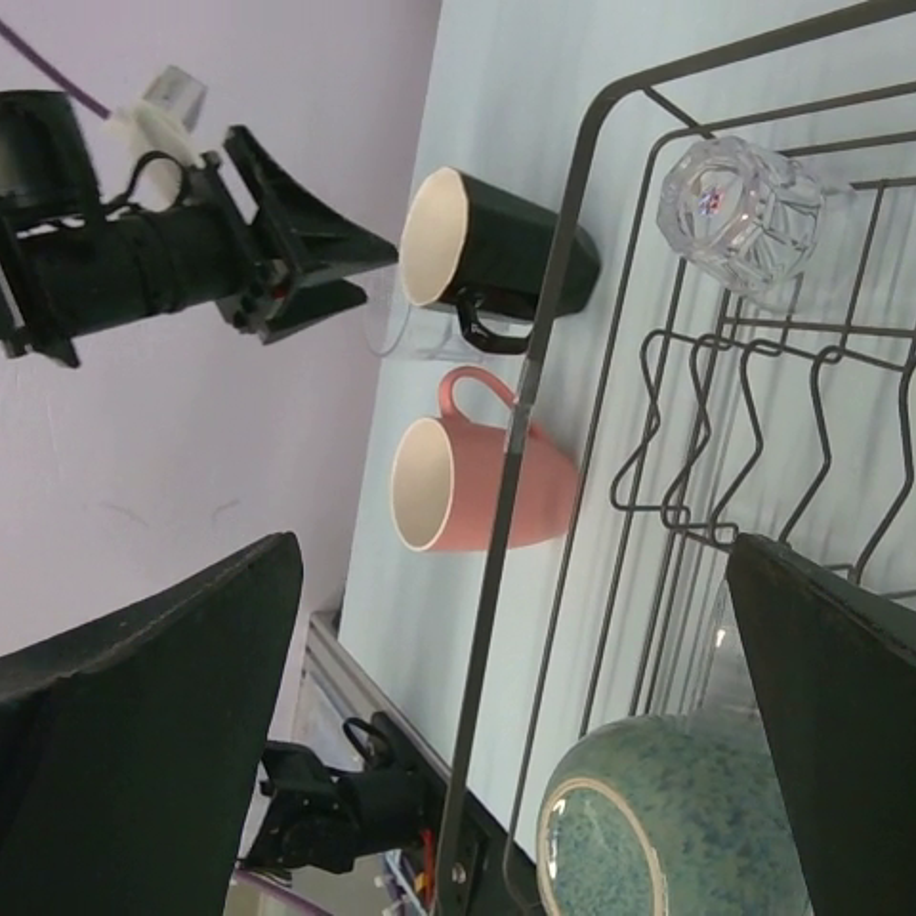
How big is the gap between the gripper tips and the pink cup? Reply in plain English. Looks like 344mm.
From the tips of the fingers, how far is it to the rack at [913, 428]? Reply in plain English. About 230mm straight-line.
